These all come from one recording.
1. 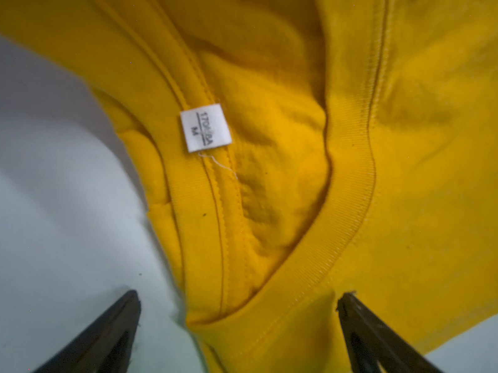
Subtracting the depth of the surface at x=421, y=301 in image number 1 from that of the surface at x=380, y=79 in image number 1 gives -4 centimetres.
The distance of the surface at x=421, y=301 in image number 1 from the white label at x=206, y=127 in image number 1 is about 15 centimetres.
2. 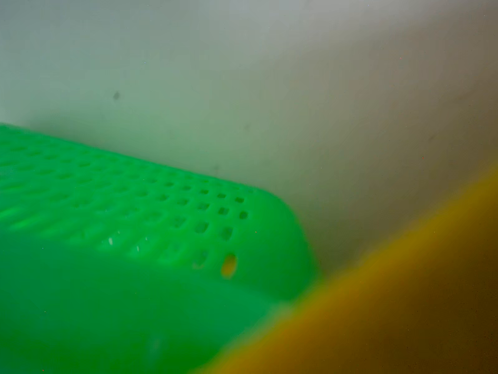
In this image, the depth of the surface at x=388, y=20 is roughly 7 centimetres.
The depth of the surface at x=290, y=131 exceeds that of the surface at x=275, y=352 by 3 centimetres.
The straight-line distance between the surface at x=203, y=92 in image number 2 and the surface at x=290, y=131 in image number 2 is 4 centimetres.
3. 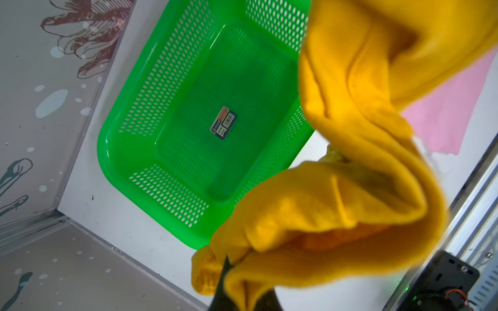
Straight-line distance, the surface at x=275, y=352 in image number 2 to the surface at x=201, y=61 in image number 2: 10 centimetres.
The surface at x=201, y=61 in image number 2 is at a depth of 9 centimetres.
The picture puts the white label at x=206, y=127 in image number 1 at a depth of 8 centimetres.
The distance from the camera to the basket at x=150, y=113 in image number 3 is 31 centimetres.
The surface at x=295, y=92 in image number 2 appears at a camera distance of 9 centimetres.
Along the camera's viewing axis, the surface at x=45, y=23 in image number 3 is 27 centimetres out.
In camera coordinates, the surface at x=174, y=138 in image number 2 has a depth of 11 centimetres.
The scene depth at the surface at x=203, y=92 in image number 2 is 9 centimetres.
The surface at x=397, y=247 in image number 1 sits 12 centimetres from the camera.
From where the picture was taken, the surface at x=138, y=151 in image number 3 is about 32 centimetres away.
